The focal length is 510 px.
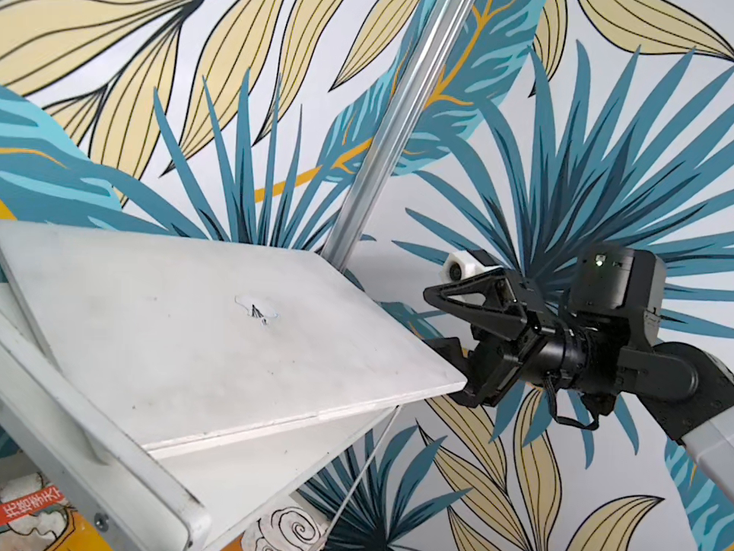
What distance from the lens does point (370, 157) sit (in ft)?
2.46

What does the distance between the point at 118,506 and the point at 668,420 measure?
0.41 meters

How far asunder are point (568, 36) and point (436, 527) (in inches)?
24.22

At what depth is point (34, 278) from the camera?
10.21 inches

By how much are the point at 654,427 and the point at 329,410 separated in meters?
0.48

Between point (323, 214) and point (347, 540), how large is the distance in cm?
47.6

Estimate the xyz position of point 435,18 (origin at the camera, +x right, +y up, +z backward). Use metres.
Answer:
(0.081, 0.305, -0.717)

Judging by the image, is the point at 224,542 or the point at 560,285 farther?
the point at 560,285

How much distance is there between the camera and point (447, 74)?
2.404 ft

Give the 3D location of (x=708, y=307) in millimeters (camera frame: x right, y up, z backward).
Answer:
(363, -37, -606)

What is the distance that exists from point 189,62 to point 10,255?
0.23 metres

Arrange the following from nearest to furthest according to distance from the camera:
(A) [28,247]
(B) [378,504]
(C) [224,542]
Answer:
(C) [224,542]
(A) [28,247]
(B) [378,504]

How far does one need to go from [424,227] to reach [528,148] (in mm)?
156

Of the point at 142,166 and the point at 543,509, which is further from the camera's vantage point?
the point at 543,509

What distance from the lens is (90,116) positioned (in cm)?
37.2

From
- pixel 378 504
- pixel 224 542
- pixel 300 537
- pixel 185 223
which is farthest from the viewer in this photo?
pixel 378 504

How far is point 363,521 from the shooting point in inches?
30.21

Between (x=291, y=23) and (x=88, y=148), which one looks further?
(x=291, y=23)

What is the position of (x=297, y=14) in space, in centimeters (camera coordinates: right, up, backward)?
(-7.1, 23.3, -51.8)

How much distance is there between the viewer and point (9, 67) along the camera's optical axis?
1.017 feet

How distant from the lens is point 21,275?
0.837ft

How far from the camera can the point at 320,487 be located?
798mm

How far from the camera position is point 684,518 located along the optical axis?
60.8 cm
